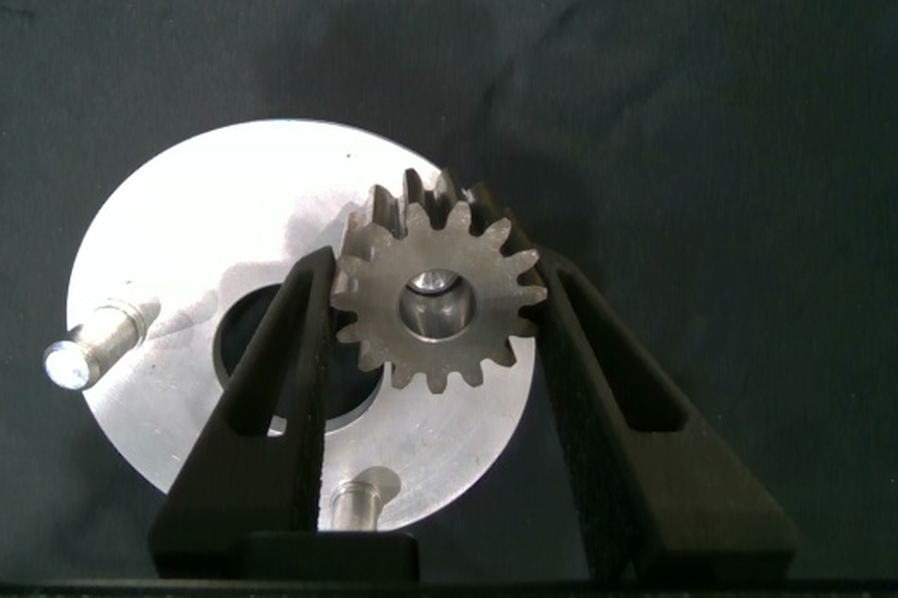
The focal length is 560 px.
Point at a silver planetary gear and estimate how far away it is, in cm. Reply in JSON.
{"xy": [429, 288], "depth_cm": 11.2}
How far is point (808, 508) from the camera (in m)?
0.182
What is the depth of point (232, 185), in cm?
14.7
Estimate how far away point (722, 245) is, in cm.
15.2
